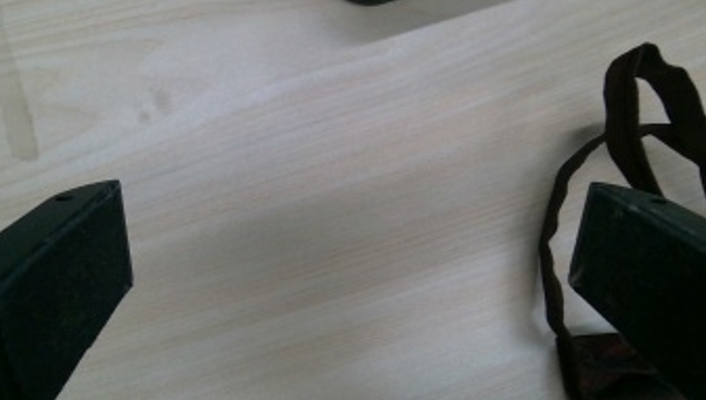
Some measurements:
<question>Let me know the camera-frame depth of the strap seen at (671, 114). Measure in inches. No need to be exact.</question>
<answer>7 in</answer>
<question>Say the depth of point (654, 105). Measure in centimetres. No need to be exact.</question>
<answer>19 cm</answer>
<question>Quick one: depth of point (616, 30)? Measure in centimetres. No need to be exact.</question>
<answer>19 cm</answer>
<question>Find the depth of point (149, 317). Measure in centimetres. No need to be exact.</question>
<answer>15 cm</answer>
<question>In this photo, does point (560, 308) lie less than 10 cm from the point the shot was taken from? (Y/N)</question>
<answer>N</answer>
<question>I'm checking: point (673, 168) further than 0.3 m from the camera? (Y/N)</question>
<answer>N</answer>
